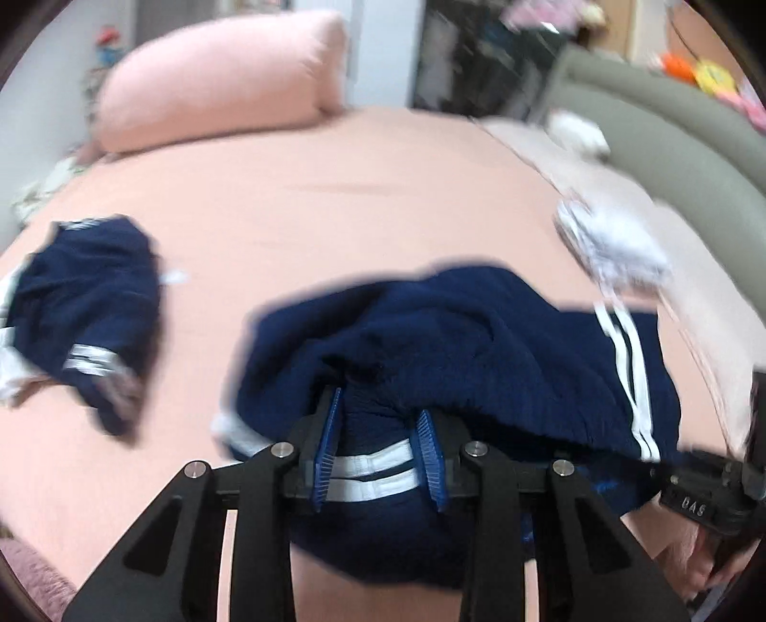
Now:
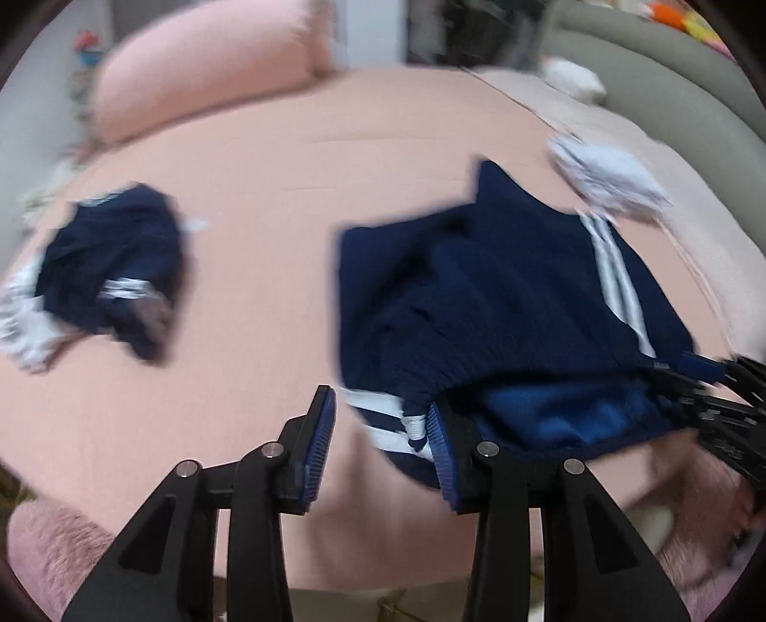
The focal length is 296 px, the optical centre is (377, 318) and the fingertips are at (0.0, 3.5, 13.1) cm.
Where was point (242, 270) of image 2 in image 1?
[222, 345]
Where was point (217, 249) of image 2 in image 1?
[195, 314]
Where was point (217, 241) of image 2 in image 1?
[196, 303]
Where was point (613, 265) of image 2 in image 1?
[631, 360]
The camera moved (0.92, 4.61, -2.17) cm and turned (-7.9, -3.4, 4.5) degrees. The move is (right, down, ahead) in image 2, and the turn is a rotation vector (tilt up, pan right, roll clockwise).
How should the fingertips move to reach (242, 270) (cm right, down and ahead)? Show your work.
Match in image 1: (222, 345)
Lens distortion: too large to triangulate
Depth by eye ~ 24.7 cm
Right of the camera ~ -12.2 cm
Down from the camera ~ -4.4 cm
From the fingertips = (right, down, depth) - fingertips = (-12.2, -4.4, 24.7) - (0.0, 3.5, 13.1) = (-12.2, -7.9, 11.6) cm
Is that point where the fingertips would close? no
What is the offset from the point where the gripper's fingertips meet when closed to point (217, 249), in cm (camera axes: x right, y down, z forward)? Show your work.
Match in image 1: (195, 314)
Lens distortion: too large to triangulate
Depth by eye ~ 26.2 cm
Right of the camera ~ -16.2 cm
Down from the camera ~ -6.9 cm
From the fingertips = (right, down, depth) - fingertips = (-16.2, -6.9, 26.2) - (0.0, 3.5, 13.1) = (-16.2, -10.4, 13.1) cm
Is that point where the fingertips would close? no
